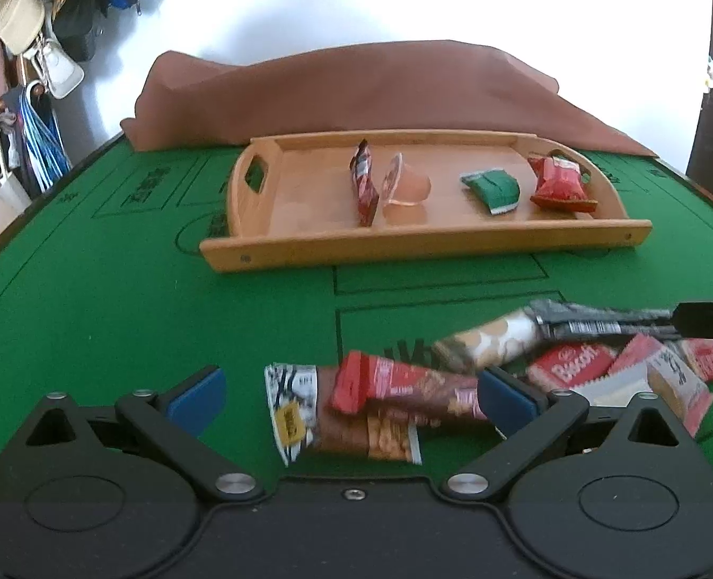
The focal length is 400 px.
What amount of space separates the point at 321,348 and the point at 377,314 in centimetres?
4.4

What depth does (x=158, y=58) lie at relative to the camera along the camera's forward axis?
0.450 meters

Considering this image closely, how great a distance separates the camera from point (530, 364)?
7.86 inches

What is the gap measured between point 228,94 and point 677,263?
0.572 metres

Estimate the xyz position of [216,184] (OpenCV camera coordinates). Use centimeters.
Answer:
(-15.7, -11.6, 41.1)

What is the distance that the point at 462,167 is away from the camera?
1.351ft

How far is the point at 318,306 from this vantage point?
251 mm

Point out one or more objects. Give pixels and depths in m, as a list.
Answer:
- green desk [118,300]: 0.256 m
- wooden tray [425,247]: 0.277 m

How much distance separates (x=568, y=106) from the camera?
0.516 meters

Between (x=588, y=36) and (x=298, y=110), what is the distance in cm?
94.2

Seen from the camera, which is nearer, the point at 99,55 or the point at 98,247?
the point at 98,247

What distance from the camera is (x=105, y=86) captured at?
0.835m

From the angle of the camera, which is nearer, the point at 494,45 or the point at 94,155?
the point at 94,155

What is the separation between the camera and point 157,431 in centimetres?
7.4

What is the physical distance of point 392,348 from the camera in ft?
0.727

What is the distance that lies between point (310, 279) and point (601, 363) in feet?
0.641

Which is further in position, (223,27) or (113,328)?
(223,27)

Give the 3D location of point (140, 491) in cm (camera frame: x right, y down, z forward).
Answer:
(-3.6, 3.4, 5.3)
